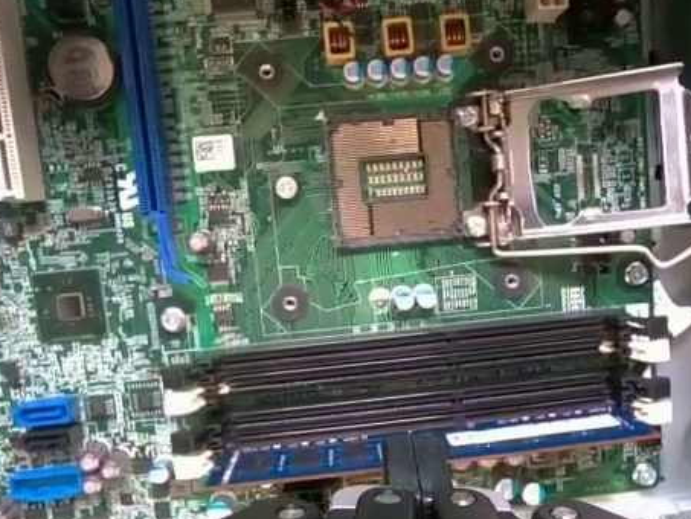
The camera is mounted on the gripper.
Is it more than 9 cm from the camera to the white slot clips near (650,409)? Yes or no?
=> Yes.
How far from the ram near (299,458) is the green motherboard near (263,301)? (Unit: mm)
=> ~52 mm.
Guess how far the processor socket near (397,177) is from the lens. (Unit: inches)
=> ~7.8 in.
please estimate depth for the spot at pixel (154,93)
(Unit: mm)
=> ~189 mm.
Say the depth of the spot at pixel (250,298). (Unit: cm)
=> ~20.1 cm.
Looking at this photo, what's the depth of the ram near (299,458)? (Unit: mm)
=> ~183 mm.
